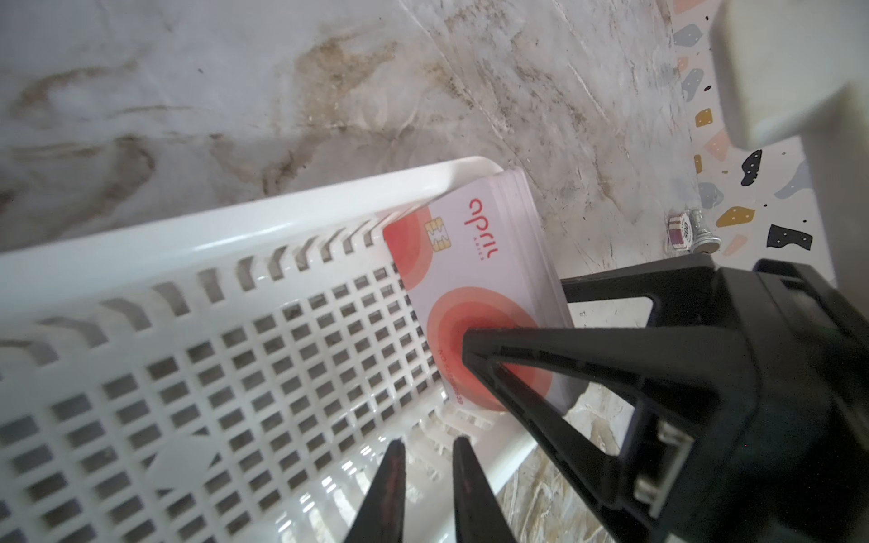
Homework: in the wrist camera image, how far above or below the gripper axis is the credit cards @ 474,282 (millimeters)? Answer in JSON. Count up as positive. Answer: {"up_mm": 37}
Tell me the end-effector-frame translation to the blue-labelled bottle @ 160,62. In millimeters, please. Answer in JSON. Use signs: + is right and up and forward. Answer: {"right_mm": null, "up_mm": null, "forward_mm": null}
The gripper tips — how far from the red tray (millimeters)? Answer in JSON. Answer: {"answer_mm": null}
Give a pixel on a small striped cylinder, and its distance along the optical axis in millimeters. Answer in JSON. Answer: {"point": [677, 233], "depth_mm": 333}
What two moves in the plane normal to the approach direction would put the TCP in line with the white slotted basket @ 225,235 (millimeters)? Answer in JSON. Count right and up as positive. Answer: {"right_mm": -47, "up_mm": 65}
